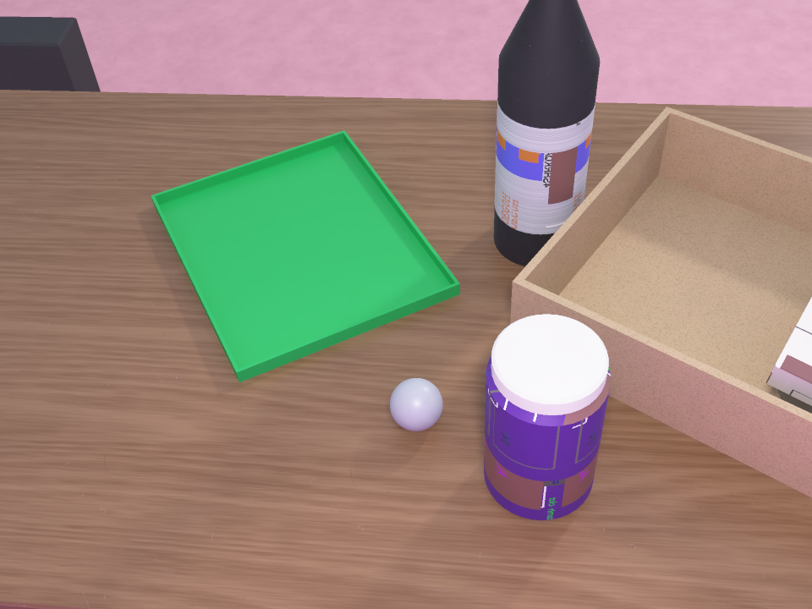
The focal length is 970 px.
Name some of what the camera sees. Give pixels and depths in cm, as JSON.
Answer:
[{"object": "tray", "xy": [300, 253], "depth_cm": 86.6}, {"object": "jar", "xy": [544, 415], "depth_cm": 59.0}]

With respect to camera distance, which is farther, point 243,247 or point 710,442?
point 243,247

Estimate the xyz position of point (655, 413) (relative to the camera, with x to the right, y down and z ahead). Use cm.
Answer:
(18.8, 8.2, 72.7)

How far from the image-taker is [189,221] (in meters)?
0.90

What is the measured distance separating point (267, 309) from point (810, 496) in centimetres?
44.5

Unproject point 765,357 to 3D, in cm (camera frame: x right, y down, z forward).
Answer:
(28.3, 4.2, 76.3)

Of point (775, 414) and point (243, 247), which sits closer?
point (775, 414)

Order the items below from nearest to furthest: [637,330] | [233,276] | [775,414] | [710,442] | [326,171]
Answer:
[775,414], [710,442], [637,330], [233,276], [326,171]

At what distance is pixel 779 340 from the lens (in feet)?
2.54

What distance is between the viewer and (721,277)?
2.699 feet

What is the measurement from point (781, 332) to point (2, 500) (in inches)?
24.17

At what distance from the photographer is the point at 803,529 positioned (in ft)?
2.18

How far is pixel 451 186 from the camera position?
923 mm

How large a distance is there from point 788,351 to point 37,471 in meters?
0.55

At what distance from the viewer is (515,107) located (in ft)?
2.40

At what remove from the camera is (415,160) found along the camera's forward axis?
95.1cm

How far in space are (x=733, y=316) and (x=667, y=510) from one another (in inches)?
7.68

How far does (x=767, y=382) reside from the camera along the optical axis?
687mm
